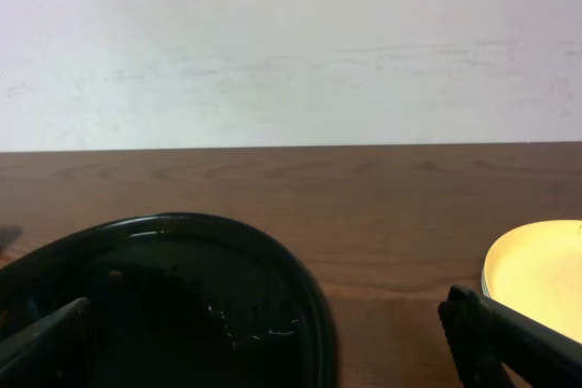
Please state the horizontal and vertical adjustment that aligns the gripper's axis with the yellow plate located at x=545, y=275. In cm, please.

25.4 right, 12.5 down

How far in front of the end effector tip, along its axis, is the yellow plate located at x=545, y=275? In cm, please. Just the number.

18.1

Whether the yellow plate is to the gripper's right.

Yes

